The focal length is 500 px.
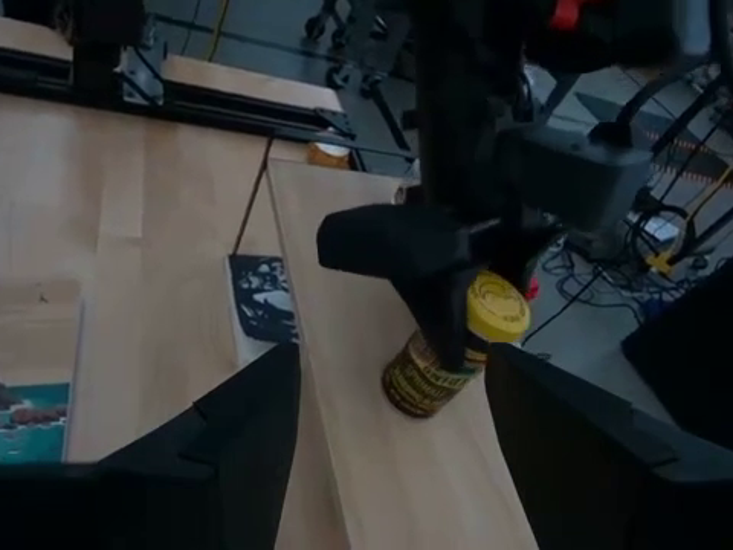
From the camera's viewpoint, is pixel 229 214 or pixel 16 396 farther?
pixel 229 214

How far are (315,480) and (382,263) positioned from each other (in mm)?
294

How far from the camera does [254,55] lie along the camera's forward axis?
2.514 meters

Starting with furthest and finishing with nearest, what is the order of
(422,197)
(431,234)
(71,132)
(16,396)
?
(71,132), (16,396), (422,197), (431,234)

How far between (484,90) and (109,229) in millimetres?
438

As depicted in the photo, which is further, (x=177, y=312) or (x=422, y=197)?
(x=177, y=312)

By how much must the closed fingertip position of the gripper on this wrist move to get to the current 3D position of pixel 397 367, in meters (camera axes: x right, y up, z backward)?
(0.015, -0.044, -0.231)

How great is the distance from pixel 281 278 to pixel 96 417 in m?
0.231

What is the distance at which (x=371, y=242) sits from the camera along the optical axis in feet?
0.731

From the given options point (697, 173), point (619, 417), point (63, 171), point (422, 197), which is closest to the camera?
point (619, 417)

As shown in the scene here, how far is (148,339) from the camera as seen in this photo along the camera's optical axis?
1.517 ft

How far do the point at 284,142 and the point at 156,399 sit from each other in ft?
1.489

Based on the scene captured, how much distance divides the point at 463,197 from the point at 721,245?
9.969ft

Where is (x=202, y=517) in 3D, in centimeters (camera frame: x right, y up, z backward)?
(-1.8, -2.6, -5.3)

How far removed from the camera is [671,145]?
2807mm

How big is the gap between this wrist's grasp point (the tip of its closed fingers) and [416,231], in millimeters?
123

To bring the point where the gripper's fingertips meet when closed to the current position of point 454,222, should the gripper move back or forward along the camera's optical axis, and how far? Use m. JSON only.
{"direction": "forward", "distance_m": 0.138}

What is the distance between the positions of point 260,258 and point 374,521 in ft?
1.123

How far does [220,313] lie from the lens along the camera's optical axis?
20.20 inches

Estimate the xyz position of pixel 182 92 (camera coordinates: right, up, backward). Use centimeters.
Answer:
(-26.7, 26.5, -71.0)

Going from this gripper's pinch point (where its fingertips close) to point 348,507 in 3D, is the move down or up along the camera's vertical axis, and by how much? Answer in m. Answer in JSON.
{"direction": "down", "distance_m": 0.117}

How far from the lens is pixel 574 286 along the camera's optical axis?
7.380ft

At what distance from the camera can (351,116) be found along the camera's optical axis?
2442 mm

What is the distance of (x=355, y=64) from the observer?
275.2 cm

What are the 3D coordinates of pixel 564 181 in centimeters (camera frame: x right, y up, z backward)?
(9.1, 4.3, -23.3)

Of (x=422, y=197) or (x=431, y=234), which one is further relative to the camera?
(x=422, y=197)

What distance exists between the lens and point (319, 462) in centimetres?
45.5
